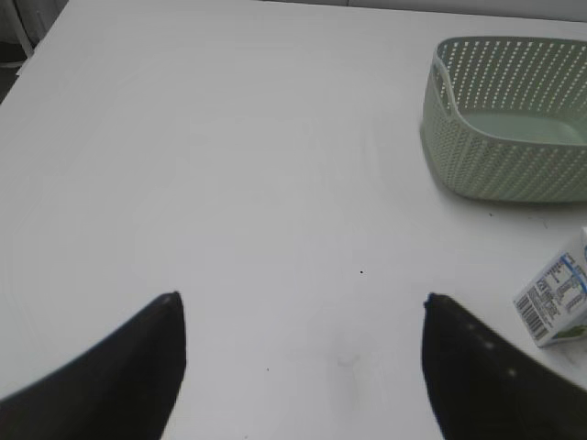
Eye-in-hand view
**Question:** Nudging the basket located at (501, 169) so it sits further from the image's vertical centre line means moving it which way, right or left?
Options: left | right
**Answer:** right

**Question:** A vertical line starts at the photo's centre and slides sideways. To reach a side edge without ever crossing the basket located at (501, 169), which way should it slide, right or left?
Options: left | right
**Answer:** left

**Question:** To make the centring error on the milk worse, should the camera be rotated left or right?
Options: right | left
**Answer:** left

